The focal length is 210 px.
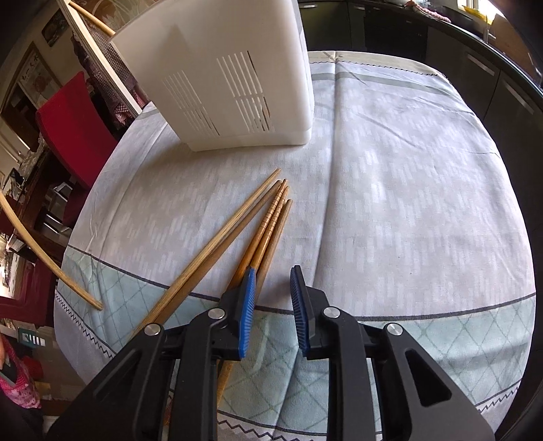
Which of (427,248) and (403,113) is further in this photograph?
(403,113)

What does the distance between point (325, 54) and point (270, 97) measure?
0.264 m

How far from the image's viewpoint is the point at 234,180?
178mm

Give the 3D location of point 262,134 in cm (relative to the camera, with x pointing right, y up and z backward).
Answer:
(-0.7, 7.9, -17.4)

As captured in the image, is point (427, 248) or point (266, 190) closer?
point (427, 248)

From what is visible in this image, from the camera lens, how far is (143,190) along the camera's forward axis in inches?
8.31

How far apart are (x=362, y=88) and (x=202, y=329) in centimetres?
28.5

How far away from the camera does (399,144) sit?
154 millimetres

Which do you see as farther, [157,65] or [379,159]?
[379,159]

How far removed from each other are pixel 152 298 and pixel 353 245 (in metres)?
0.162

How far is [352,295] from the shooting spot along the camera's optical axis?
0.379ft

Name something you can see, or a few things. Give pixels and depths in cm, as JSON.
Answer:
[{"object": "tablecloth", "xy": [390, 203], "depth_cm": 13.5}, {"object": "loose chopsticks", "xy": [263, 224], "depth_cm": 14.7}]

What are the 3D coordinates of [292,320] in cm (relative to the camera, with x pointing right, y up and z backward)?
(1.4, -5.9, -11.8)

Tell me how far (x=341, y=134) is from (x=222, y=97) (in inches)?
4.31

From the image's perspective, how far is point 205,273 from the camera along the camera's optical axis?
146mm

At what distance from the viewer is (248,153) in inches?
7.40

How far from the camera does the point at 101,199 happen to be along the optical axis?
23.8cm

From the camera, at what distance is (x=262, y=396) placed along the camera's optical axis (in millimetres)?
99
